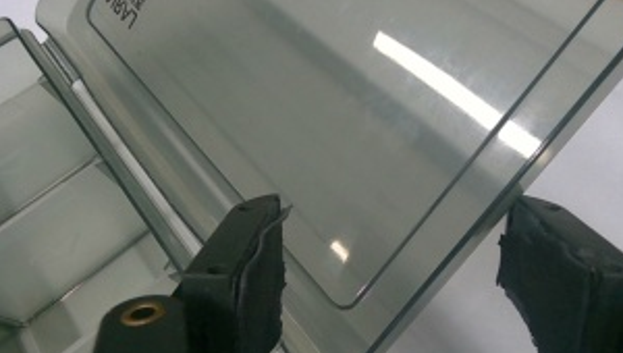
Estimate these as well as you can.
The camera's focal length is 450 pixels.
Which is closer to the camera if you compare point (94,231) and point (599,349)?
Point (599,349) is closer.

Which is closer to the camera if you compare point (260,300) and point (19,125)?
Point (260,300) is closer.

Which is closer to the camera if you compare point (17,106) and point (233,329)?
Point (233,329) is closer.

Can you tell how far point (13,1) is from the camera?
I'd estimate 11.1 in.

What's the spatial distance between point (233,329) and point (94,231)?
~4.4 in

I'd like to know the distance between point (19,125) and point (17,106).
Close to 0.3 in.

